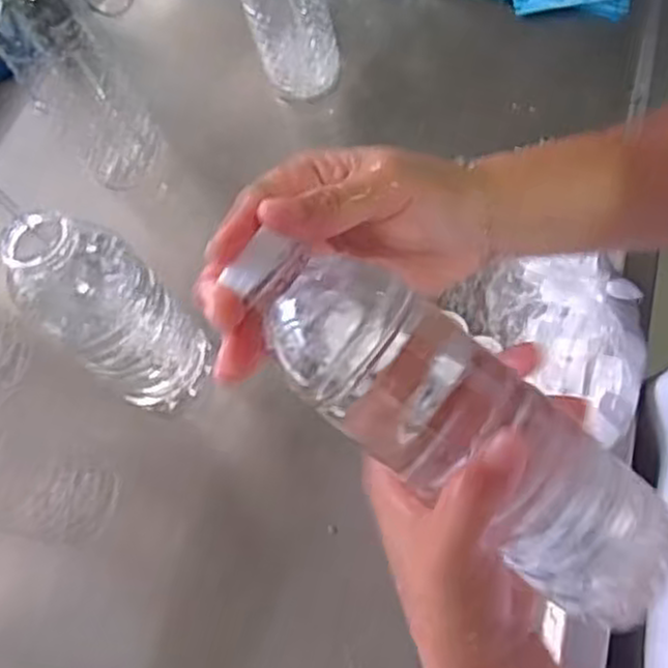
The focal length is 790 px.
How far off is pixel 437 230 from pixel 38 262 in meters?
0.184

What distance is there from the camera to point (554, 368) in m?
0.496

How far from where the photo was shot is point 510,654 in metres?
0.323

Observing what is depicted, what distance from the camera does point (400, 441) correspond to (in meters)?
0.315

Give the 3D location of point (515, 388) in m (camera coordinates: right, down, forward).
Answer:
(0.075, 0.021, 0.317)

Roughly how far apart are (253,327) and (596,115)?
1.328 feet

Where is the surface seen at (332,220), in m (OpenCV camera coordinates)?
(0.002, -0.046, 0.308)

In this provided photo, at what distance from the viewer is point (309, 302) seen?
302mm

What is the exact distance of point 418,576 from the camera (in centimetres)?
30.8

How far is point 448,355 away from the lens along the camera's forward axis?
0.316 meters

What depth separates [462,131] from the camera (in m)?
0.601

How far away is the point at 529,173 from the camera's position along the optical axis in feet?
1.175

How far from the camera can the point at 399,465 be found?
31.7 centimetres

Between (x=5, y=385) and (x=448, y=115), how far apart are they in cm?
36.1

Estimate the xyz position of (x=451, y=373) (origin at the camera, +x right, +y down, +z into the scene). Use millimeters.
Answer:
(49, 14, 316)
